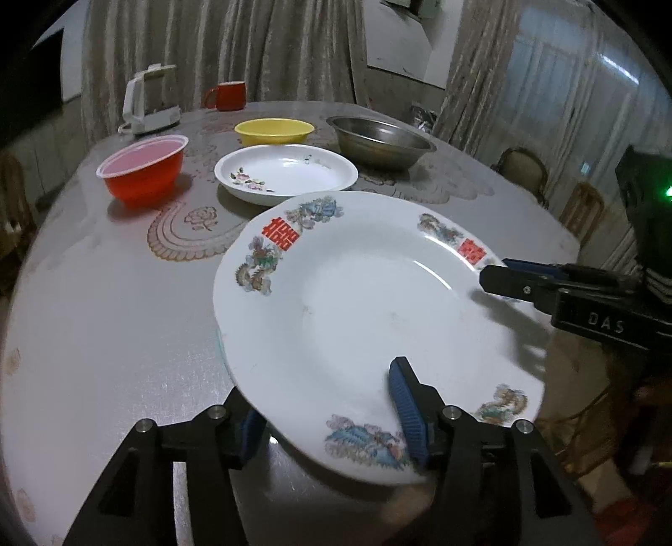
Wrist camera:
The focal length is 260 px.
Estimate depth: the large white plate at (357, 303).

156 millimetres.

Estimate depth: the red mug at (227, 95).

510 millimetres.

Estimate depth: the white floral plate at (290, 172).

282 millimetres.

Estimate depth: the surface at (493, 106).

1577 millimetres.

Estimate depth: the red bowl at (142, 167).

171 millimetres.

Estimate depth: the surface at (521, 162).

1536 millimetres.

